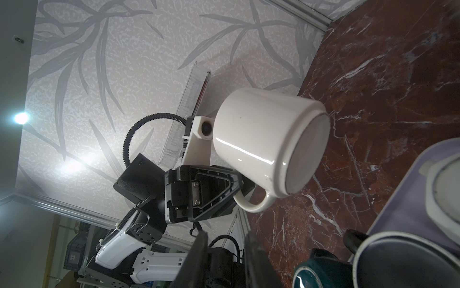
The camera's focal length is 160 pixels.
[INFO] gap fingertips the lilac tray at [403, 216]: 25.6 cm
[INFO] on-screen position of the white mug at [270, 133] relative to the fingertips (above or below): above
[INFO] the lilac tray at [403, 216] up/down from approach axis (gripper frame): down 8.0 cm
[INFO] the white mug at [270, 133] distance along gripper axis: 4.6 cm
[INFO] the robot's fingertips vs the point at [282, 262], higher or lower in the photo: higher
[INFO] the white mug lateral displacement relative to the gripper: right 3.5 cm
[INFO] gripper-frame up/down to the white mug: up 4.2 cm
